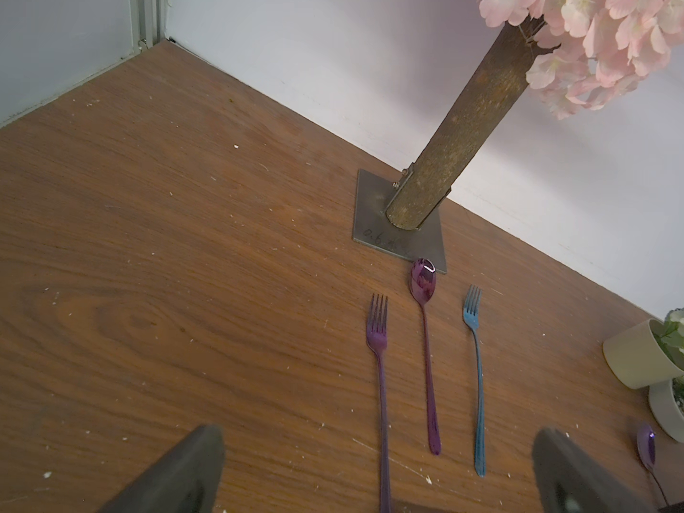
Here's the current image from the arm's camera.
How far are the fingers' ends from the fork at 471,305?
=> 402 mm
The spoon at 423,279 — how far ahead of the fingertips along the approach axis?
=> 306 mm
Must the jaws be moved left so they line up with the spoon at 423,279?
=> No
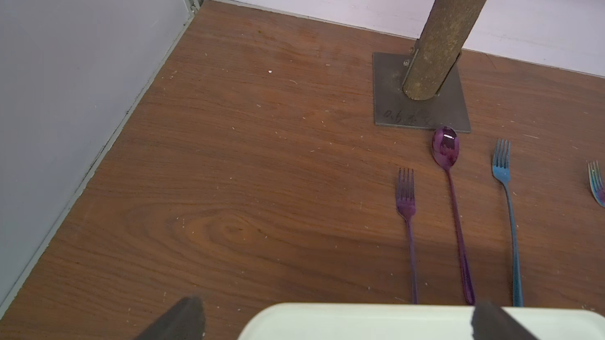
How far are the fingers' ends from the spoon?
=> 346 mm
The purple fork at 404,190 — how far ahead of the fingertips along the approach axis?
=> 248 mm
Must the jaws be moved left so they line up with the purple fork at 404,190?
=> No
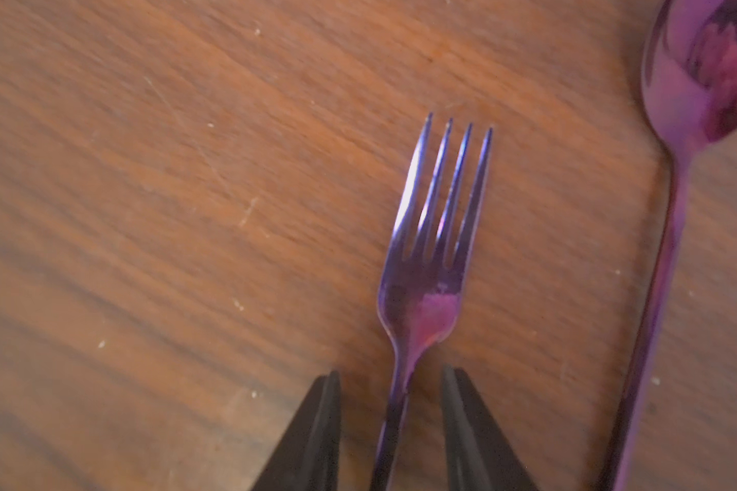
How far are the fingers' ends from the dark purple spoon?
=> 124 mm
The purple fork — how far ahead of the fingertips along the approach axis?
=> 14 mm
Must the jaws be moved left so they line up with the purple fork?
=> No
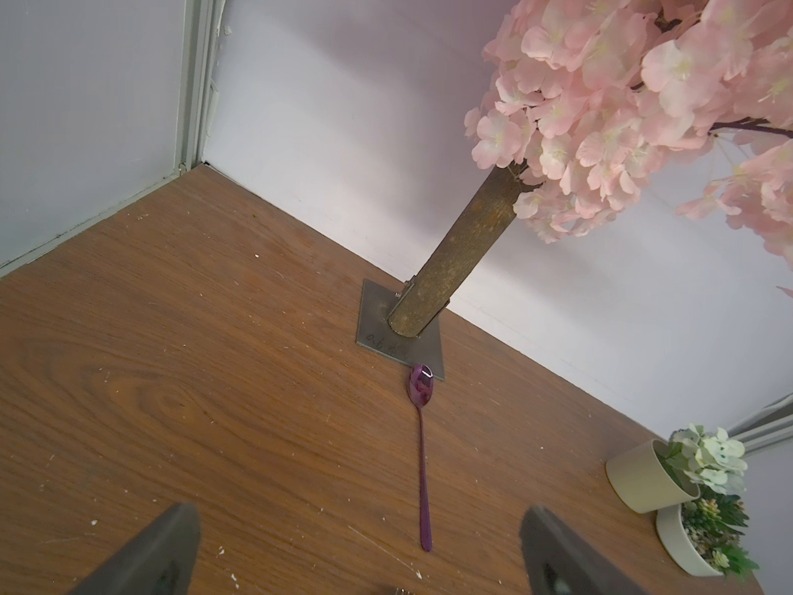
How far are the fingers' ends from the spoon?
=> 384 mm
